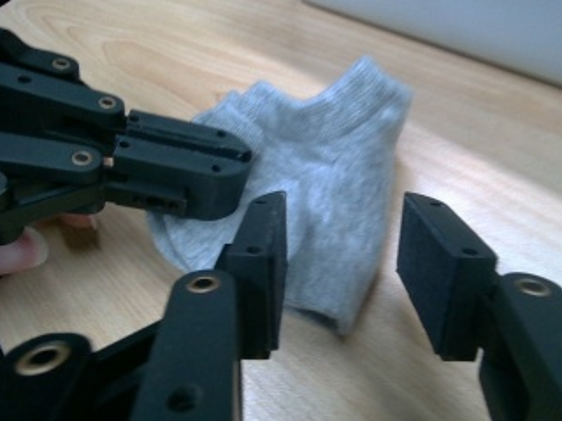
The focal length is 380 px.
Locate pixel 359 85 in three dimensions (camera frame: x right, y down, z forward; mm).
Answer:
(23, -37, 112)

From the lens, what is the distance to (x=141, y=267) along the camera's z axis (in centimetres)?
15.2

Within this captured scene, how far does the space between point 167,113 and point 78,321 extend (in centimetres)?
10.9

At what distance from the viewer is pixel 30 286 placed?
16.5 centimetres

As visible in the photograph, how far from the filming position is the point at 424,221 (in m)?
0.079

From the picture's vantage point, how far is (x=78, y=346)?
0.197ft

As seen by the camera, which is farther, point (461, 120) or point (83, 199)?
point (461, 120)

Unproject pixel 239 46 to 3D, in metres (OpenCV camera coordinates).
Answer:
(-0.023, -0.093, 0.219)

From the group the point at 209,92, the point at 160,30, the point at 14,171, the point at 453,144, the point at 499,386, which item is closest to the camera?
the point at 499,386

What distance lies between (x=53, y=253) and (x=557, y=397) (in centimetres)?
18.3

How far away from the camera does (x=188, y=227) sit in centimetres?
11.8

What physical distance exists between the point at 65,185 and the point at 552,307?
0.116 metres

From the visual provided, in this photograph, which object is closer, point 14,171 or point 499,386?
point 499,386

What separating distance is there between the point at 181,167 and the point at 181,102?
11.5 cm

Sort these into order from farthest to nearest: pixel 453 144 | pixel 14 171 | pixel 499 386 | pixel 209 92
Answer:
pixel 209 92
pixel 453 144
pixel 14 171
pixel 499 386

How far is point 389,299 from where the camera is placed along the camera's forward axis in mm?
111

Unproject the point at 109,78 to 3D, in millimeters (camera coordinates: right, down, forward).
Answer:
(-104, -81, 242)

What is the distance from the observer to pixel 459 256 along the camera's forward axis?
66 mm

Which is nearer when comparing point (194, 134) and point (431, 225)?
point (431, 225)

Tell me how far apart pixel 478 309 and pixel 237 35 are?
20.8 centimetres

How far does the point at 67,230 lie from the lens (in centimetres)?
17.7

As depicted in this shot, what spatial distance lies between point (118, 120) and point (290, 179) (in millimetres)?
57

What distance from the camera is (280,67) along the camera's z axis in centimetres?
19.6
